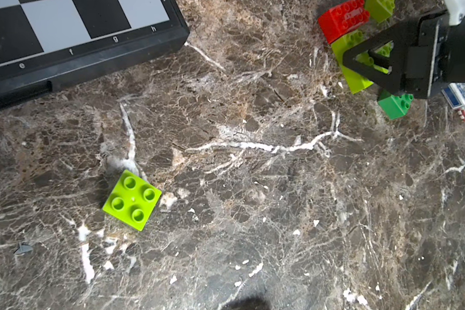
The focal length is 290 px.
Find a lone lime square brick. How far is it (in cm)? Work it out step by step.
Pixel: (132, 201)
Opposite edges: (112, 189), (152, 211)
Size in pixels = √((152 − 112)² + (211 − 189)²) = 46 px
True size ≈ 3.2 cm
Distance = focal length × true size ÷ size in pixels = 290 × 3.2 ÷ 46 = 20.2 cm
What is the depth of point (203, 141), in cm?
26.0
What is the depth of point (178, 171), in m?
0.246
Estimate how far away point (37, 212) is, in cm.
19.8
